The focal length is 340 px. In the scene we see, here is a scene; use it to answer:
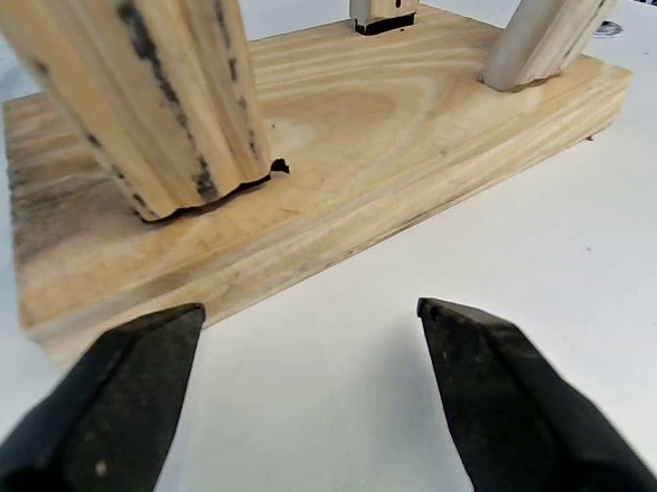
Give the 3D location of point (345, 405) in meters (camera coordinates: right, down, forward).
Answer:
(0.005, 0.047, 0.097)

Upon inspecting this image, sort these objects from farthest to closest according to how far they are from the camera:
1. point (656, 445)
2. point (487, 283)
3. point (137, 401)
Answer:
point (487, 283), point (656, 445), point (137, 401)

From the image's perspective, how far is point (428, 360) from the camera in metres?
0.106

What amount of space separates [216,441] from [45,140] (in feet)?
0.477

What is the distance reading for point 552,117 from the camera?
0.527 ft

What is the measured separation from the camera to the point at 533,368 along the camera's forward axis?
0.061 m

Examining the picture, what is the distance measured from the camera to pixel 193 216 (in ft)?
0.371

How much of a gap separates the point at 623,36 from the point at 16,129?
0.409m

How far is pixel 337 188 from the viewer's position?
11.9 cm

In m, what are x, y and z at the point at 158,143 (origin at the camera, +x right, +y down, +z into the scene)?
(-0.047, -0.028, 0.096)

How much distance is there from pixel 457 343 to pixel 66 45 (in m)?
0.110

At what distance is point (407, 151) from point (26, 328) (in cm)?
13.2

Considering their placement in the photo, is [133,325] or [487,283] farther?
[487,283]

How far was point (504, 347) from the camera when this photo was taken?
0.065 metres

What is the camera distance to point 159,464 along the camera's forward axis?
0.069 meters

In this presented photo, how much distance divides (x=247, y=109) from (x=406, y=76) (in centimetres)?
10.8

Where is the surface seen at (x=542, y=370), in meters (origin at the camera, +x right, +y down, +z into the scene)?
(0.038, 0.022, 0.060)

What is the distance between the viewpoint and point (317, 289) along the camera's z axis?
0.414ft

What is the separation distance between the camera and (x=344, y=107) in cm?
15.6

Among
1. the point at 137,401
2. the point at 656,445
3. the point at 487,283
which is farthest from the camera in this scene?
the point at 487,283

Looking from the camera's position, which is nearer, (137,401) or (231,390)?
(137,401)

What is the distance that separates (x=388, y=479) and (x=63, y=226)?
0.123 meters
